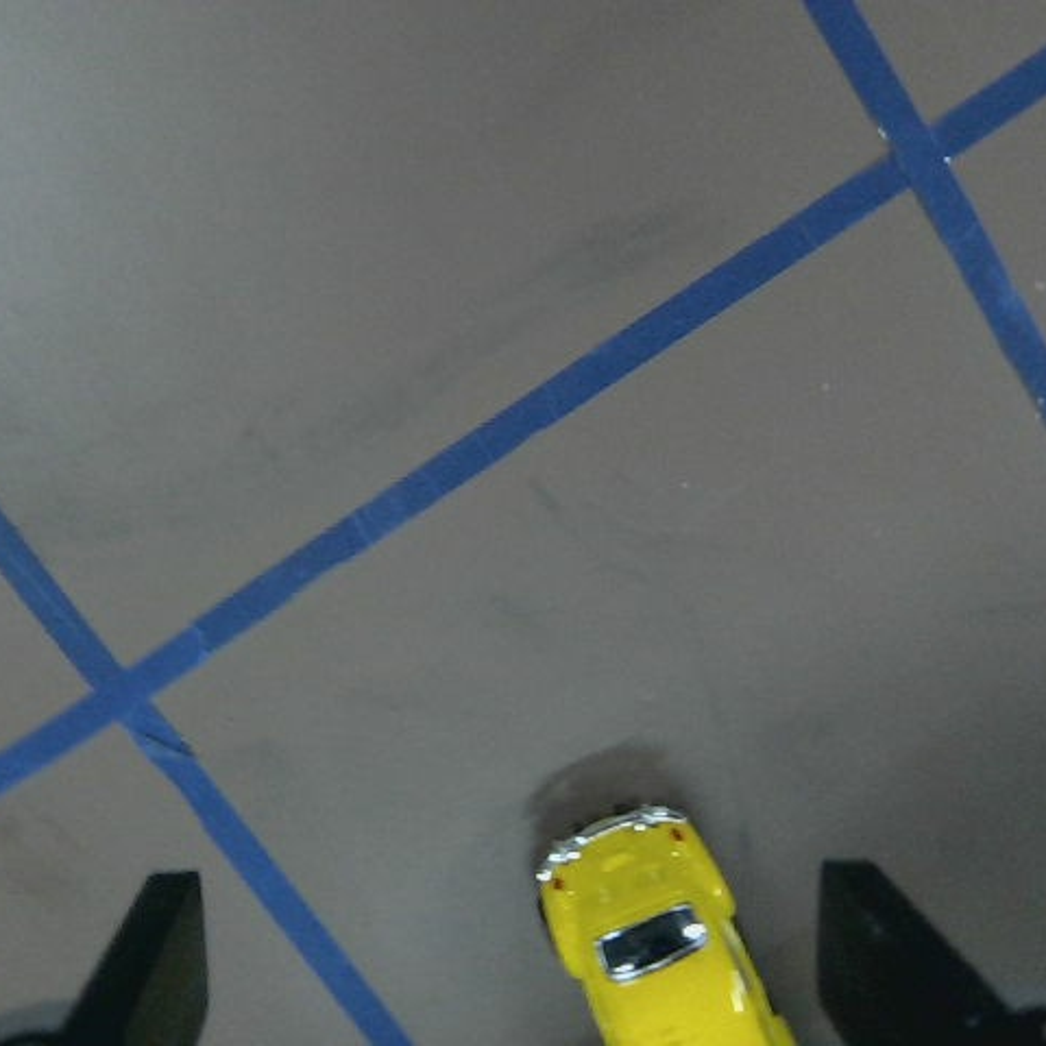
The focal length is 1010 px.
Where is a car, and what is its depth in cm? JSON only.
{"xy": [635, 898], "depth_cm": 25.2}
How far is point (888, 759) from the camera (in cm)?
27.4
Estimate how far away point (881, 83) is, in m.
0.24
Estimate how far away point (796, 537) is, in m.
0.26
